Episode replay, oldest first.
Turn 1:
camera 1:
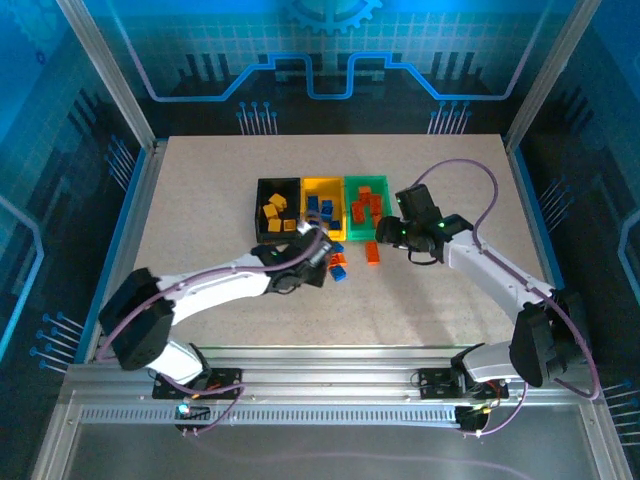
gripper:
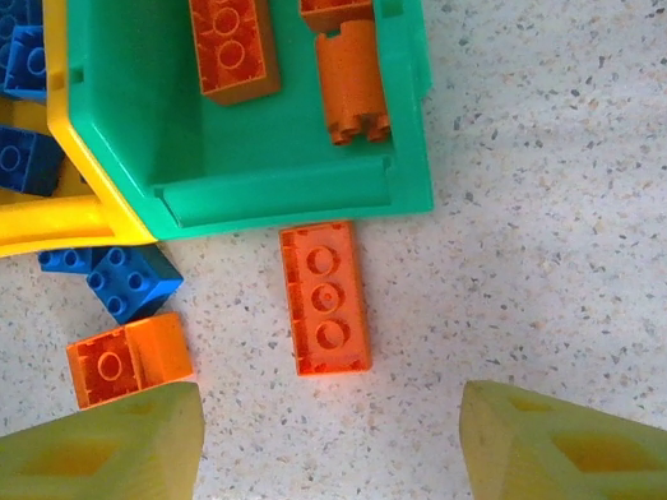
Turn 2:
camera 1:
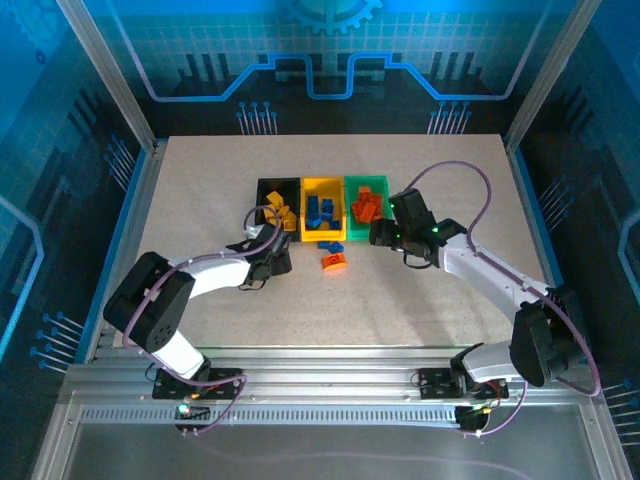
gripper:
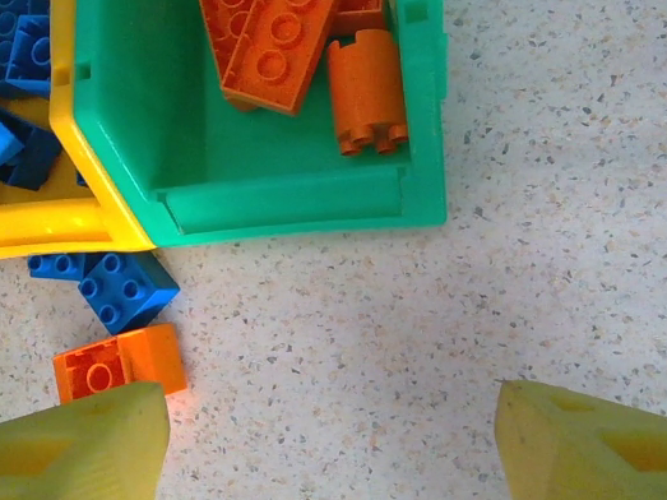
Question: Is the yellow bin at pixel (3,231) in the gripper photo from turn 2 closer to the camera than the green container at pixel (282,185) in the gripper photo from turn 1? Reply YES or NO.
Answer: NO.

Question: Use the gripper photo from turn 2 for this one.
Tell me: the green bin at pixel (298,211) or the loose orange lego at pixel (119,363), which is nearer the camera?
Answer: green bin

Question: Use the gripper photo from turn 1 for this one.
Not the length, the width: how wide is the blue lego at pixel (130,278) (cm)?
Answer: 3.5

